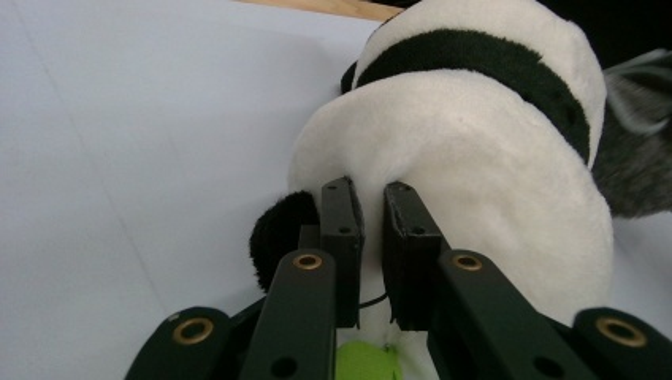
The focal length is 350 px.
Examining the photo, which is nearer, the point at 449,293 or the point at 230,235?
the point at 449,293

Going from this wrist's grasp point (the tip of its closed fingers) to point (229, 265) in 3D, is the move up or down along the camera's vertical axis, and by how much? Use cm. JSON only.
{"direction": "down", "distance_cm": 2.9}

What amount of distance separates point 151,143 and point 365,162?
12.8 cm

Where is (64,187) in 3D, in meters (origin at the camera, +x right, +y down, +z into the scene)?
(-0.117, -0.001, 0.147)

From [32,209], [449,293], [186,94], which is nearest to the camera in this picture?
[449,293]

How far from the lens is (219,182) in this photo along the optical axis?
7.29 inches

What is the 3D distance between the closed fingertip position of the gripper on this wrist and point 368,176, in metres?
0.015

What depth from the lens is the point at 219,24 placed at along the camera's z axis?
24.8 centimetres

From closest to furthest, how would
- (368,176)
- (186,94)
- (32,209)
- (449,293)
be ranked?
(449,293)
(368,176)
(32,209)
(186,94)

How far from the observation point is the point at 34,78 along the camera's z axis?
0.539 feet

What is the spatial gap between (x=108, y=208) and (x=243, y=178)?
0.217 feet

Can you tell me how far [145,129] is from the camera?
17.9 centimetres

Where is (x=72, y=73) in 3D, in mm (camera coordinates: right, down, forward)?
(-135, -60, 174)

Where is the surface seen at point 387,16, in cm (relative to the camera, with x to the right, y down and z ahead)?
(6.5, -21.9, 43.2)

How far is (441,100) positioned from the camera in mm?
110

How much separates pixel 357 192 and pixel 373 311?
4.1 cm

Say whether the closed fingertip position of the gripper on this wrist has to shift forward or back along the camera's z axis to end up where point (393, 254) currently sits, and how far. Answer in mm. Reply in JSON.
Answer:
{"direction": "back", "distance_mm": 27}

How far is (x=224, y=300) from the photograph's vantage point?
0.511 feet

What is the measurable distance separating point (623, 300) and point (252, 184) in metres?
0.360

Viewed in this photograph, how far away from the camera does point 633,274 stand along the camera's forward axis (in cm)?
35.7

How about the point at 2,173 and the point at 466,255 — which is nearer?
the point at 466,255

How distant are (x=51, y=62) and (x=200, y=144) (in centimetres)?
8.1

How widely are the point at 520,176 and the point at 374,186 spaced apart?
0.193 feet

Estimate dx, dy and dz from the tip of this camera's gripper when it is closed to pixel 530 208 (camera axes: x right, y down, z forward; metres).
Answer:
(0.062, -0.001, 0.012)

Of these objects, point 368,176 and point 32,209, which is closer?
point 368,176

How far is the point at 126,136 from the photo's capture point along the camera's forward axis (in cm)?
17.2

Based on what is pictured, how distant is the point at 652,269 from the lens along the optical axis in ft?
1.256
